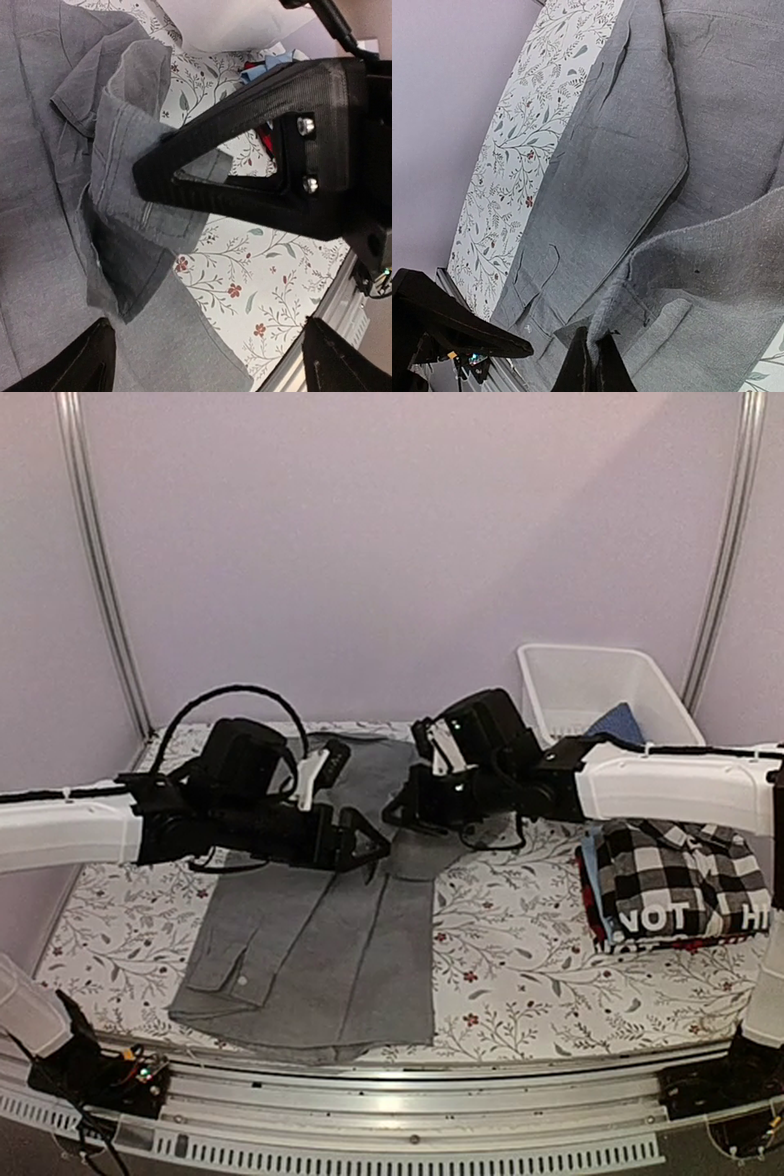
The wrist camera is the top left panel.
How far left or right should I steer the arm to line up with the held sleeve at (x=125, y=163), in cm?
3.2 centimetres to the left
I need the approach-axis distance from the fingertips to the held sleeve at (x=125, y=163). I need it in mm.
36 millimetres
